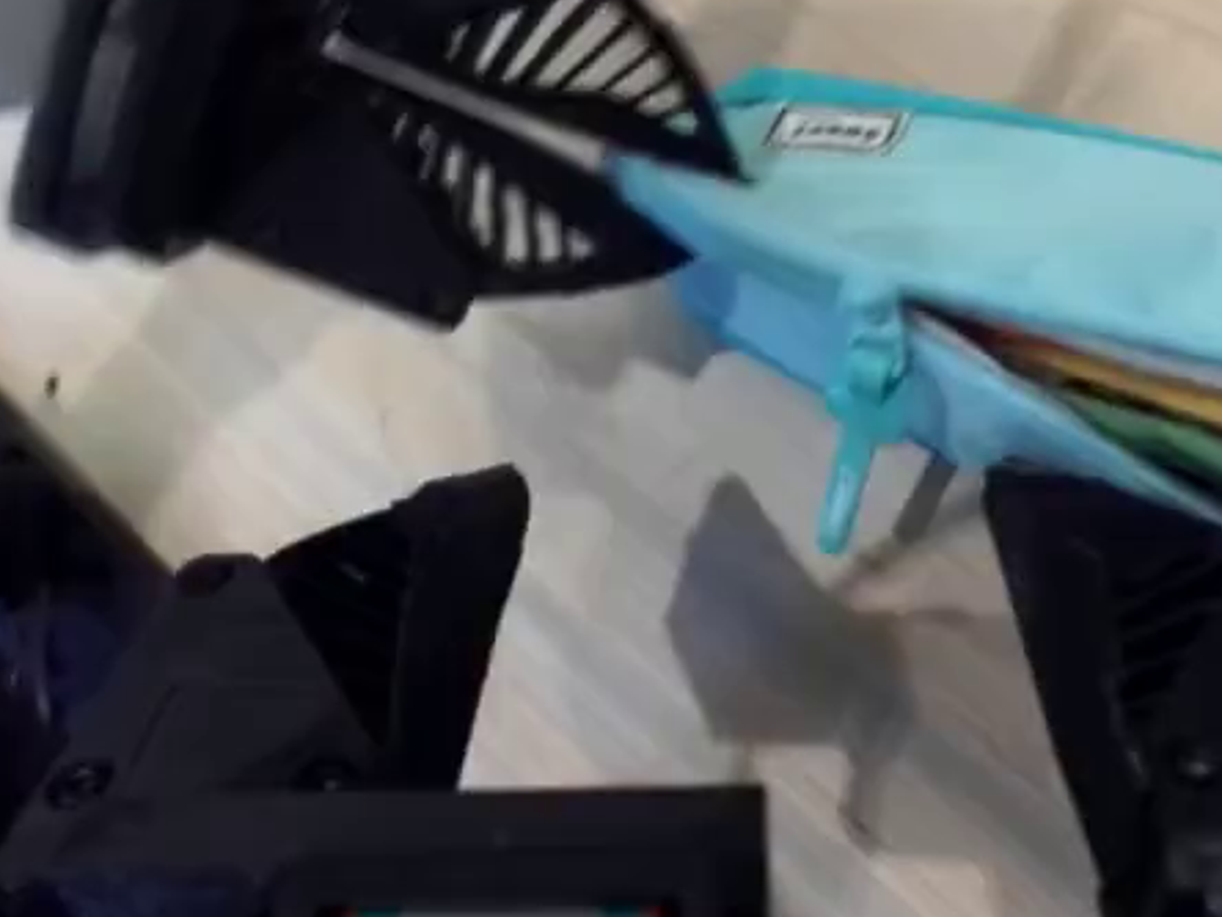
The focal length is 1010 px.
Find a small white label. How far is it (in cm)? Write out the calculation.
Position in the image: (857, 130)
Edge pixels: (775, 125), (901, 134)
Apparent size = sqrt((901 - 775)^2 + (134 - 125)^2) = 126 px
True size ≈ 3.1 cm
Depth = focal length * true size / apparent size = 1010 * 3.1 / 126 = 24.8 cm
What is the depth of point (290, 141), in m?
0.192
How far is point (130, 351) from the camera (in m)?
0.386
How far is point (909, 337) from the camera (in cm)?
19.4
